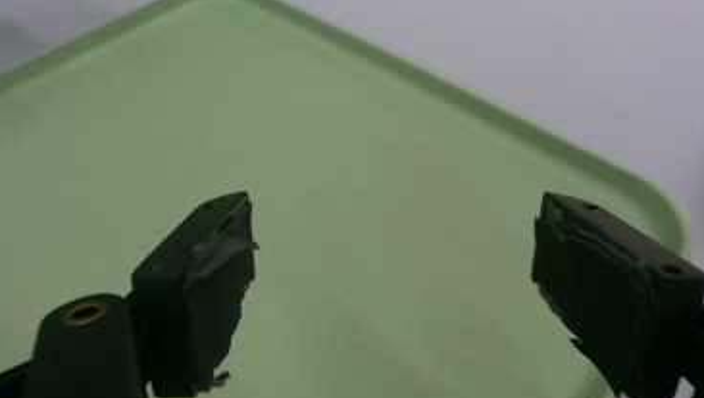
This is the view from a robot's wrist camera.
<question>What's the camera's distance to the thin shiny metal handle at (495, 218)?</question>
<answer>I'd need a view that shows the thin shiny metal handle, and this one doesn't.</answer>
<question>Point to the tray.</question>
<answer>(337, 139)</answer>
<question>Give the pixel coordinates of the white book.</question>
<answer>The camera can't see the white book from here.</answer>
